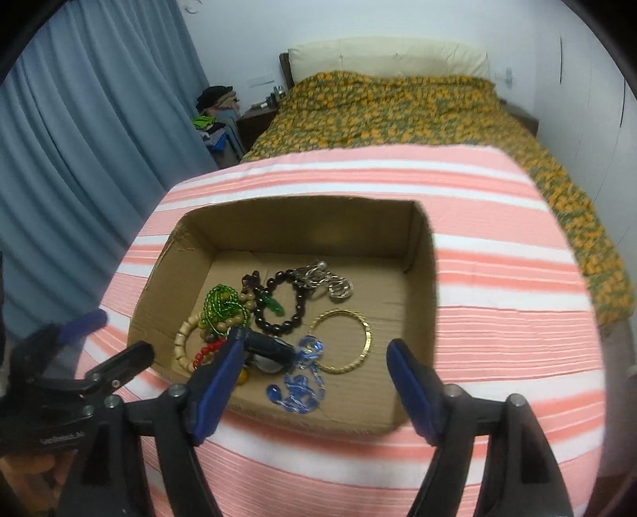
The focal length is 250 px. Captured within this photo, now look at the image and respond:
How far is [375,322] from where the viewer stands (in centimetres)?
24.4

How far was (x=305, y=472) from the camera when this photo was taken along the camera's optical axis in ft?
0.574

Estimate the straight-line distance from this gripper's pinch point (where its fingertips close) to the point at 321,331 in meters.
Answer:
0.124

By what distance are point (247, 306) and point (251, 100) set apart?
2.402 m

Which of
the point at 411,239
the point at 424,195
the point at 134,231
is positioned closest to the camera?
the point at 411,239

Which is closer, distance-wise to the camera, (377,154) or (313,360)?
(313,360)

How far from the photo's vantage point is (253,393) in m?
0.228

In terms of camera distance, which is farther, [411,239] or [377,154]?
[377,154]

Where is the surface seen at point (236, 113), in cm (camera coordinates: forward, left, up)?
(184.0, 71.7, 151.5)

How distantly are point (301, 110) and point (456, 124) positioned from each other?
1055 millimetres

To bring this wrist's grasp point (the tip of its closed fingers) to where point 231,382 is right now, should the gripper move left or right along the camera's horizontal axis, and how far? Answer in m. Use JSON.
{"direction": "left", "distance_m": 0.038}

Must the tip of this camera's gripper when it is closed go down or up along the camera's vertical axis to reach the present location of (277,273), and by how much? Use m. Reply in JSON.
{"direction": "up", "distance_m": 0.038}

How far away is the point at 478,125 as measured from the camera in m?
1.007

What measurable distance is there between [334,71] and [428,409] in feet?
6.491

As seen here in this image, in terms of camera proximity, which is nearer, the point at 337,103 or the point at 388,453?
the point at 388,453

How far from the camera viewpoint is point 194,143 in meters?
1.473

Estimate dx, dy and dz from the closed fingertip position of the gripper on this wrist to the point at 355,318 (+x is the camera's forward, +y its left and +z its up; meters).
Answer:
(0.121, -0.043, -0.009)

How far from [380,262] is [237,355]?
214 mm

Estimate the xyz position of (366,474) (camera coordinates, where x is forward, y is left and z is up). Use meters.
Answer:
(0.163, -0.048, -0.181)

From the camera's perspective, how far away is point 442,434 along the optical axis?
61 mm

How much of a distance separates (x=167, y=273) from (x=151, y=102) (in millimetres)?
1634

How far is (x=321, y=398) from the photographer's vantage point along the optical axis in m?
0.212

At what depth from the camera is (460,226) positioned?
0.291 meters

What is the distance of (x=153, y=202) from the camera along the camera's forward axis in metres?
1.330

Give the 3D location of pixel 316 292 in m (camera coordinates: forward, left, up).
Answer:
(0.280, -0.003, -0.020)

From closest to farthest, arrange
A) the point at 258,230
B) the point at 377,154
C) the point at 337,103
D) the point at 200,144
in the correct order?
the point at 258,230 → the point at 377,154 → the point at 337,103 → the point at 200,144

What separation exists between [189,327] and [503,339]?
370mm
